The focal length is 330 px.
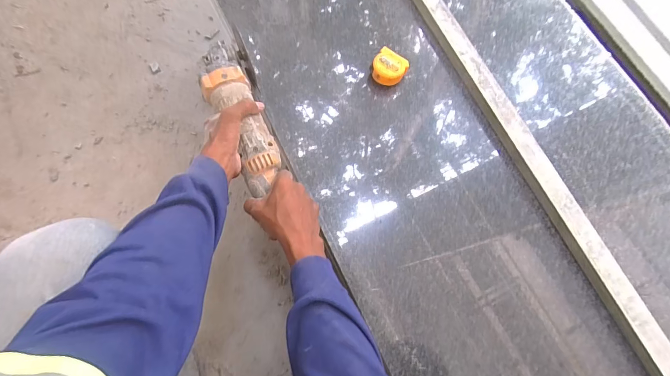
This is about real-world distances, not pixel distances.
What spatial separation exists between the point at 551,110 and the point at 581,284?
29.2 cm

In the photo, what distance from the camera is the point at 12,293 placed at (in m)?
0.28

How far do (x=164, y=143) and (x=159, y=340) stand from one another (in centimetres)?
52.0

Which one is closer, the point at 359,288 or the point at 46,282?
the point at 46,282

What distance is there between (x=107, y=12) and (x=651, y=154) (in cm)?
116.6

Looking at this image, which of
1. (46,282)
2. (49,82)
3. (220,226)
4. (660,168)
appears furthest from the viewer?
(49,82)

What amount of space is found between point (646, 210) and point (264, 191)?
2.016 feet

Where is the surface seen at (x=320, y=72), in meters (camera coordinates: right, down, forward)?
(-0.025, -0.208, 0.593)

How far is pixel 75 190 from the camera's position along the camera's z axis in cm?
67.6

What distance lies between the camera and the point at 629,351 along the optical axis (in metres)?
0.48

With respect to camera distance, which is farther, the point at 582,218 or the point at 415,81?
the point at 415,81

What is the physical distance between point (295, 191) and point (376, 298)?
200 millimetres

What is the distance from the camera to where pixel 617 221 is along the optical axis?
0.54 metres

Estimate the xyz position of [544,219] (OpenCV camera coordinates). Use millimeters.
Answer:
(337, 51, 530)

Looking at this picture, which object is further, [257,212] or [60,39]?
[60,39]

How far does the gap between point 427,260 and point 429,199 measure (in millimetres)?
98

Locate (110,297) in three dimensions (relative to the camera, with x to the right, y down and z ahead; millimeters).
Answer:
(-192, 94, 282)

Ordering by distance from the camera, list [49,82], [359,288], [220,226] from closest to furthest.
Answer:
[220,226] < [359,288] < [49,82]

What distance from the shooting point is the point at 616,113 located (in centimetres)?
58.1

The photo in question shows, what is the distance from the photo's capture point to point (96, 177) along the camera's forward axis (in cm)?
68.5

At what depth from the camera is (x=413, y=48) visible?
2.004 feet

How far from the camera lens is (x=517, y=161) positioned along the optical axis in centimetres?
54.8

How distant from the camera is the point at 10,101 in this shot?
72.4 centimetres
